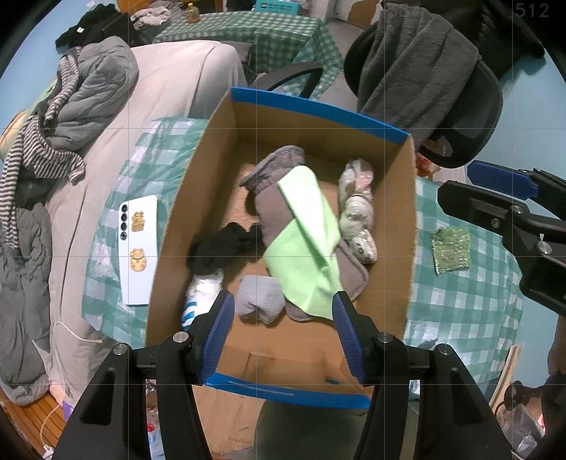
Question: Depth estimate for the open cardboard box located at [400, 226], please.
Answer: About 211 mm

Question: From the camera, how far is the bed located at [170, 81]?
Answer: About 626 mm

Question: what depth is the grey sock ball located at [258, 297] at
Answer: About 224 mm

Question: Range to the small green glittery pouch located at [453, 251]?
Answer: About 290 mm

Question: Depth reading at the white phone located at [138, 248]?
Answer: About 266 mm

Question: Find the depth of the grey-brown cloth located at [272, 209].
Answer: About 238 mm

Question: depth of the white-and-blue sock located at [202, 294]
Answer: About 227 mm

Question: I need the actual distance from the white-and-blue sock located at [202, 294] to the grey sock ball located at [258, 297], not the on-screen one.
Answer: About 65 mm

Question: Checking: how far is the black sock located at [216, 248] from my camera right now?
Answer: About 235 mm

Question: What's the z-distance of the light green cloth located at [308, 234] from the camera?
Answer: About 222 mm

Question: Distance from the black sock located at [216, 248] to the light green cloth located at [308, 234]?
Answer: About 102 mm

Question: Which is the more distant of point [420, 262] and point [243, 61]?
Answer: Point [243, 61]

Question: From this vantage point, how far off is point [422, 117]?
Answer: About 430 mm

